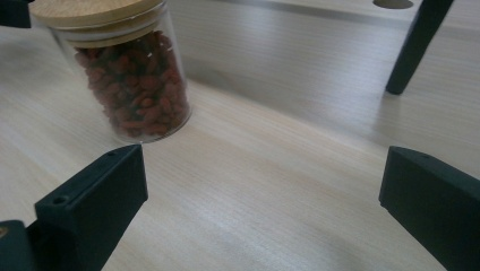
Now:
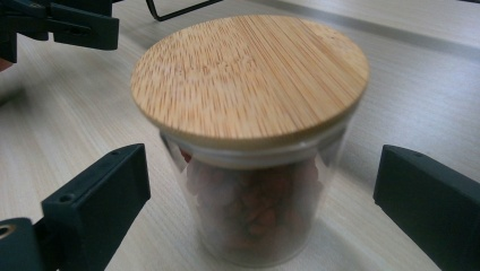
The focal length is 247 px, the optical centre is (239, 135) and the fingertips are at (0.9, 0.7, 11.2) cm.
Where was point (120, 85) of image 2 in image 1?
[42, 63]
